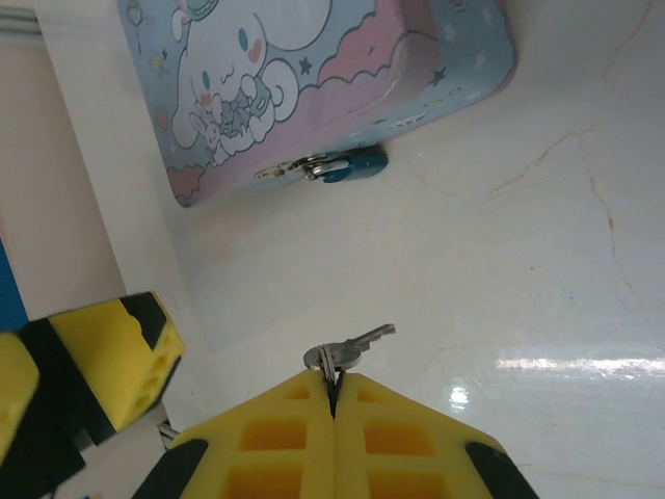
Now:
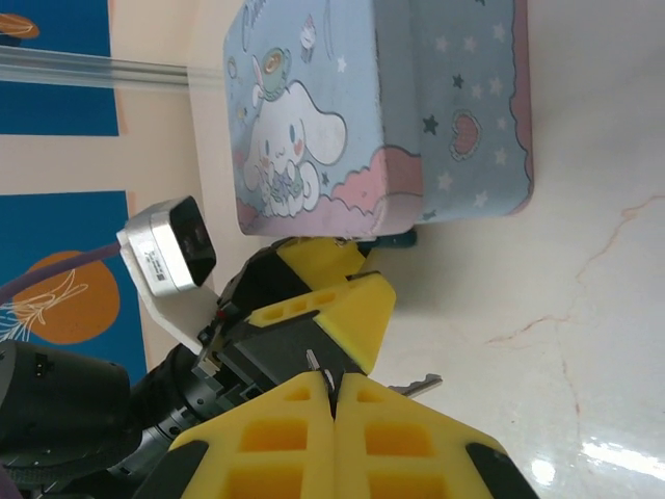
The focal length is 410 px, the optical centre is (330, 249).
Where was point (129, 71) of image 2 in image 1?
out of view
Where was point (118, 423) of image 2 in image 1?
moved
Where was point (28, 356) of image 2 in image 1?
moved
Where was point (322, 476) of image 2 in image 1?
on the gripper
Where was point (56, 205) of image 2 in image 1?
out of view
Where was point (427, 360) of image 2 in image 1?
[416, 242]
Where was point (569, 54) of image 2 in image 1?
out of view
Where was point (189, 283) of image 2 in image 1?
moved
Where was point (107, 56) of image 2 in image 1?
out of view
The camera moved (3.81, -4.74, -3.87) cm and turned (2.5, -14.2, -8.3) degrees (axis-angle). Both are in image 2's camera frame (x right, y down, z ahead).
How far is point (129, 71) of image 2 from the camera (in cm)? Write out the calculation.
In image 1: out of view, so can't triangulate
Depth by eye ≈ 78.5 cm
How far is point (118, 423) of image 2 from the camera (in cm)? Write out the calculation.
In image 1: it moved, so can't triangulate
Depth by eye ≈ 21.2 cm
